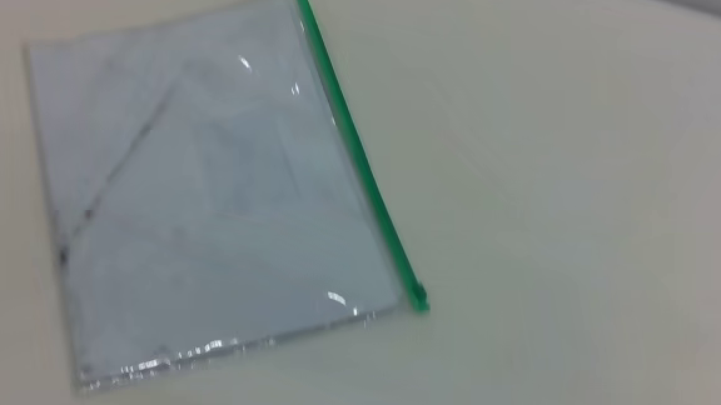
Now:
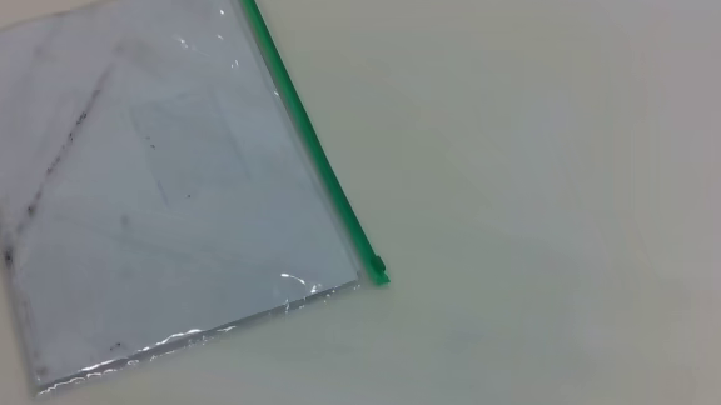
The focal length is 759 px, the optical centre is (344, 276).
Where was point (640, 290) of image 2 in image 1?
[681, 337]
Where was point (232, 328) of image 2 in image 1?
[273, 342]
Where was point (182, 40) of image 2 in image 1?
[244, 62]
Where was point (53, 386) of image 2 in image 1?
[95, 384]
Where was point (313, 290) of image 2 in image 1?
[354, 311]
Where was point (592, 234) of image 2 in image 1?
[636, 277]
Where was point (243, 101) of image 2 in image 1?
[299, 124]
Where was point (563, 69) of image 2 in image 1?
[616, 114]
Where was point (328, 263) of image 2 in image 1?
[370, 285]
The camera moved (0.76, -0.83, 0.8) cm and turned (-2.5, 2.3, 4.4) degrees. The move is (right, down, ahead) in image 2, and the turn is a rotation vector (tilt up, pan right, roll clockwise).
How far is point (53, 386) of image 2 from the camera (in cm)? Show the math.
Match in image 1: (95, 384)
Lens distortion: small
Without the rotation = (95, 384) rotated by (2.5, -2.3, -4.4) degrees = (70, 372)
Disparity in x = 70 - 53 = 17 px
Pixels from centre = 70 - 344 = -274 px
Depth = (focal length × move right - pixels from centre × move ahead) / disparity = (759 × 0.76 - (-274) × 0.8) / 17 = (576.84 - (-219.2)) / 17 = 796.04 / 17 = 46.8 cm
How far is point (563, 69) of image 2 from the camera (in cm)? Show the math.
Match in image 1: (616, 114)
Lens distortion: small
Without the rotation = (616, 114) rotated by (2.5, -2.3, -4.4) degrees = (570, 62)
Disparity in x = 570 - 563 = 7 px, too small to triangulate
Depth ≈ 63.1 cm
